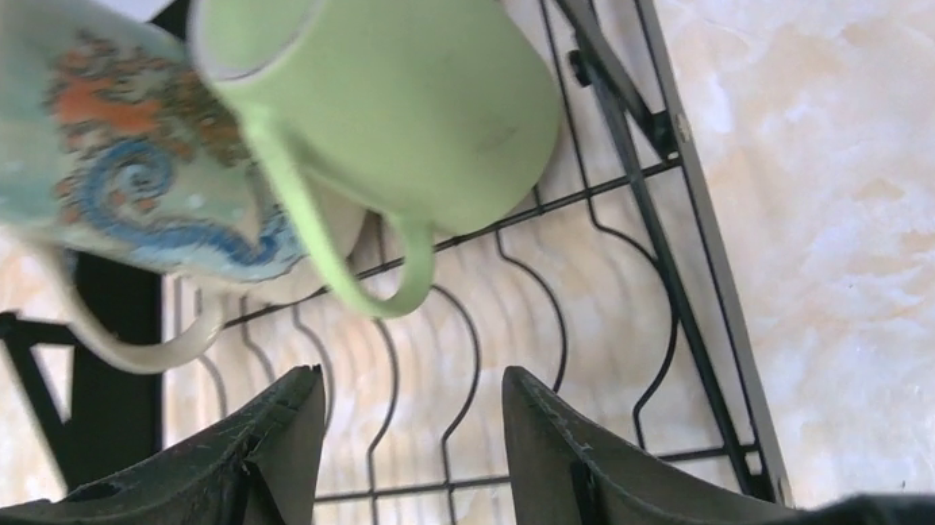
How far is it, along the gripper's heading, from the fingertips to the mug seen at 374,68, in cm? Looks like 6.2 centimetres.
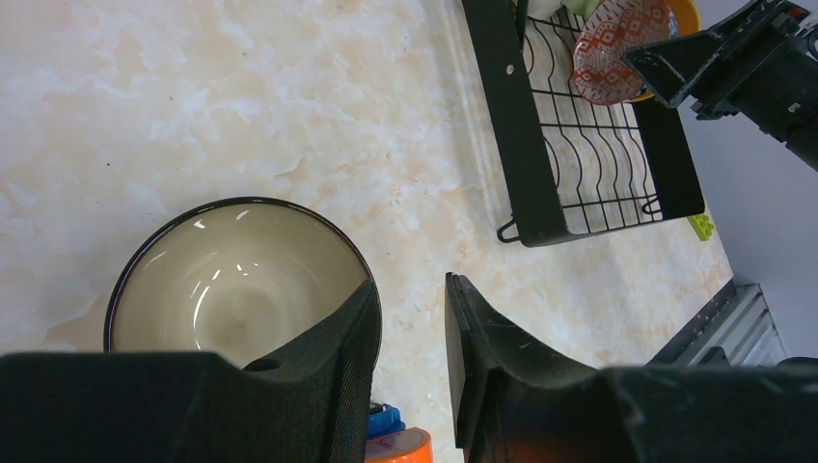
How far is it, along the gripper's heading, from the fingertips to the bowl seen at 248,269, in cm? Looks like 7.0 centimetres.
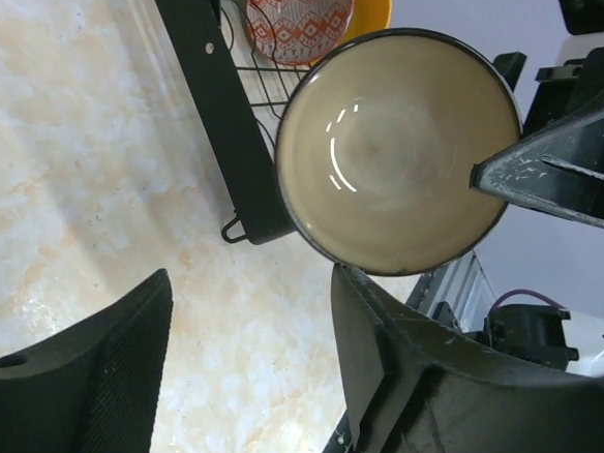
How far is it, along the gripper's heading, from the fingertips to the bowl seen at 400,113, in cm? Looks like 12.7 centimetres.
